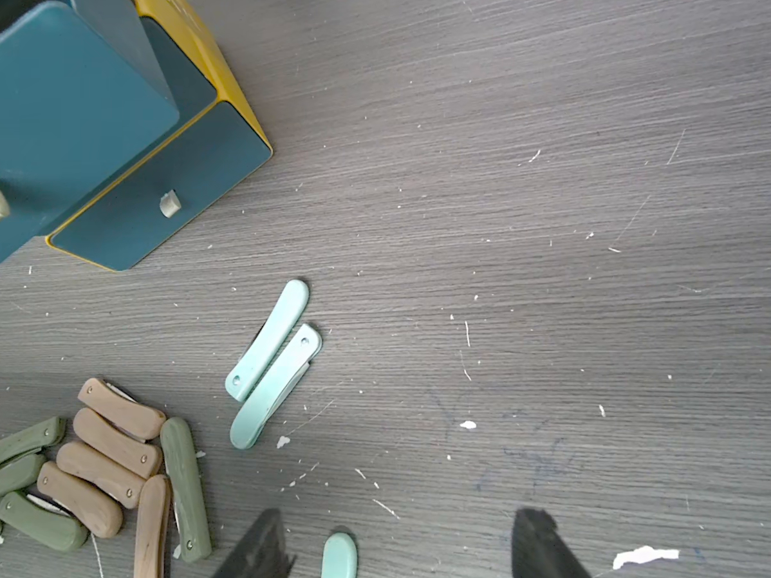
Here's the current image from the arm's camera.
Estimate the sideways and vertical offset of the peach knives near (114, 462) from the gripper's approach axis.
Move 242 mm left and 191 mm down.
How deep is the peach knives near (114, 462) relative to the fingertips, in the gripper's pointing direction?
Estimated 189 mm.
